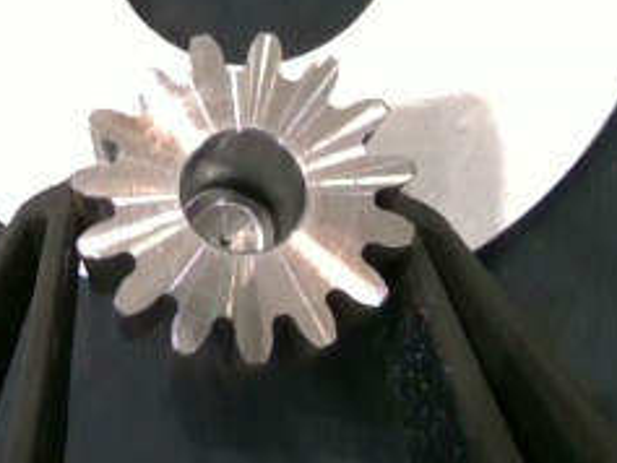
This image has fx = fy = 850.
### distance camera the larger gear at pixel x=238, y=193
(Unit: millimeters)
119 millimeters

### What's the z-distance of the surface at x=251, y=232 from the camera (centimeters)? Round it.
12 centimeters

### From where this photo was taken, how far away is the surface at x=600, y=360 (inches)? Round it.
6 inches

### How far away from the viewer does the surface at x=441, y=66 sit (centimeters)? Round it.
15 centimeters

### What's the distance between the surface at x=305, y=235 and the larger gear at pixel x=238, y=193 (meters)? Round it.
0.02 meters

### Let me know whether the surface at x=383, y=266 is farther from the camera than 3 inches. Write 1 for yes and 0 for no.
1

